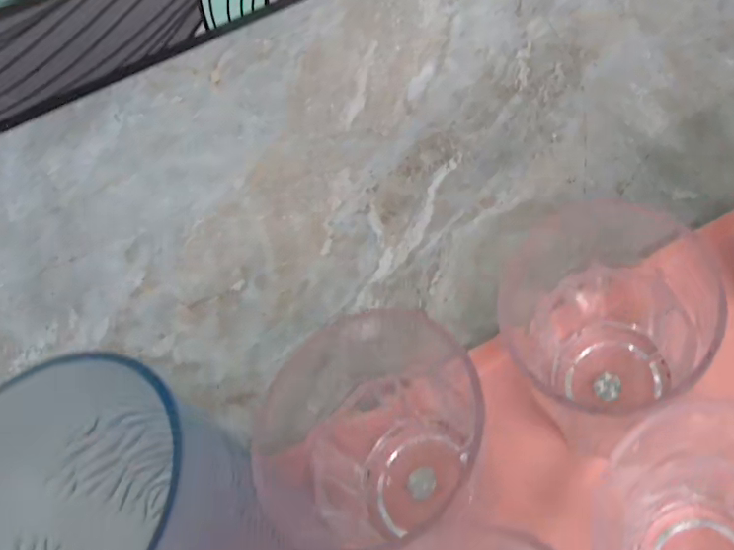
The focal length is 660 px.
- i need the depth for pixel (368, 218)
[a] 89.7 centimeters
[b] 40.6 centimeters
[c] 60.3 centimeters
- b
- i need the depth for pixel (161, 547)
[a] 19.4 centimeters
[b] 9.0 centimeters
- a
- i need the depth for pixel (194, 503)
[a] 7.0 centimeters
[b] 12.0 centimeters
[c] 20.6 centimeters
- c
- i need the depth for pixel (156, 195)
[a] 81.6 centimeters
[b] 46.9 centimeters
- b
